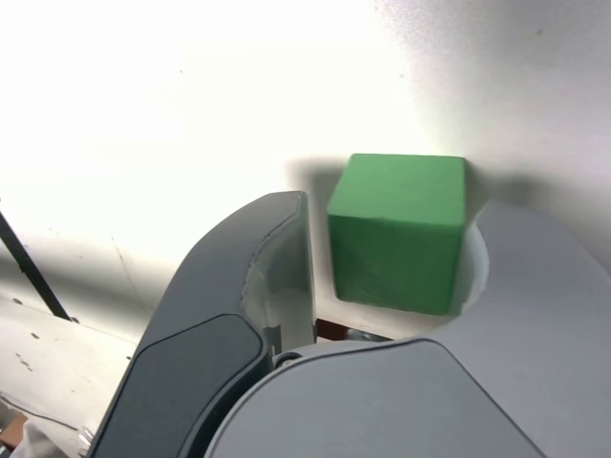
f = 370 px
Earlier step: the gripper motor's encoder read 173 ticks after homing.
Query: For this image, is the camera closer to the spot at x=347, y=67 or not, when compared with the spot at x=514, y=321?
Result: Nope
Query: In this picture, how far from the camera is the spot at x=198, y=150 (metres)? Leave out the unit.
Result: 0.165
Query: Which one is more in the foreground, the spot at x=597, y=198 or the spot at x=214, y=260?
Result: spot at x=214, y=260
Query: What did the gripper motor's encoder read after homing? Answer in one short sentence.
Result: The encoder read 173 ticks after homing.
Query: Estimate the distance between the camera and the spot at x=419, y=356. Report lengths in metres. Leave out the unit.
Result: 0.060
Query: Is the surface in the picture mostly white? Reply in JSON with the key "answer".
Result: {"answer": "yes"}
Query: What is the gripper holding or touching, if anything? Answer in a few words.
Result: Nothing clearly; a green cube is between its fingers.
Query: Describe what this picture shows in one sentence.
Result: A close-up from a gripper's camera shows a green cube on a white surface between two grey gripper fingers.
